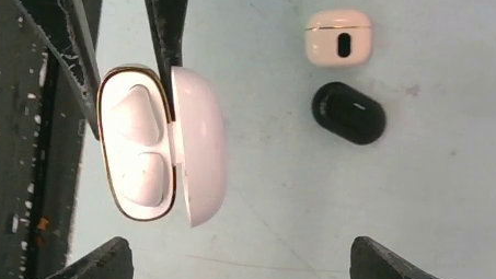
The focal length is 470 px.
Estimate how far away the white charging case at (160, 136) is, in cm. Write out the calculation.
Physical size ≈ 4.6 cm
Endpoints: (157, 77), (166, 213)
Size in the image = √((166 − 157)² + (213 − 77)²) = 136 px
Distance = focal length × physical size ÷ size in the image = 470 × 4.6 ÷ 136 = 15.9 cm
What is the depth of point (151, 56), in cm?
36.5
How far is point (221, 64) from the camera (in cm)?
37.6
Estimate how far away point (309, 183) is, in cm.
41.0
